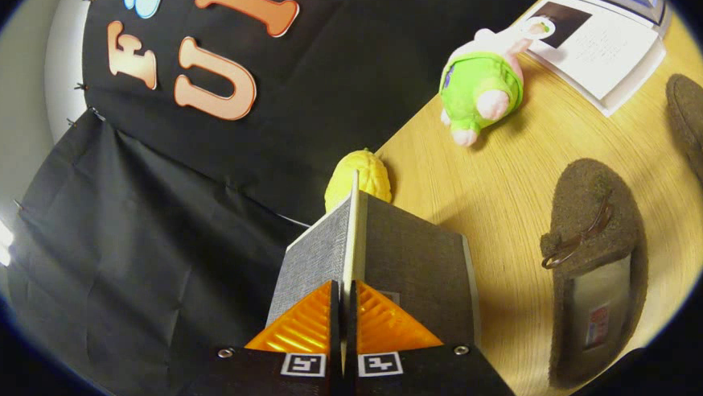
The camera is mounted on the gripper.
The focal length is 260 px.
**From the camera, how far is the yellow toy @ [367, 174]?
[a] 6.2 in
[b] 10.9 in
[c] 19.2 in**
c

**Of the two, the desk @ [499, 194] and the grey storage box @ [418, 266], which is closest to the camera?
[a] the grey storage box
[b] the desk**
a

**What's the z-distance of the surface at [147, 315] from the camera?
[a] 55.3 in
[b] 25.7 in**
b

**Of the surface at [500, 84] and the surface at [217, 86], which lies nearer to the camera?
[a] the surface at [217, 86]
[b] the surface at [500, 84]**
b

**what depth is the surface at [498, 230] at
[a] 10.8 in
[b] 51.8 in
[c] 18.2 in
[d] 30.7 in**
a

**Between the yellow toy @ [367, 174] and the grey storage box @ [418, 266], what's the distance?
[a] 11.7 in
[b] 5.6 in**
a

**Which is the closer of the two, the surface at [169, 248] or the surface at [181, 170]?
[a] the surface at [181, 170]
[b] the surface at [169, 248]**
b

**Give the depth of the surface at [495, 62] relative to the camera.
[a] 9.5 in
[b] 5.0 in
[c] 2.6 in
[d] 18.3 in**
a

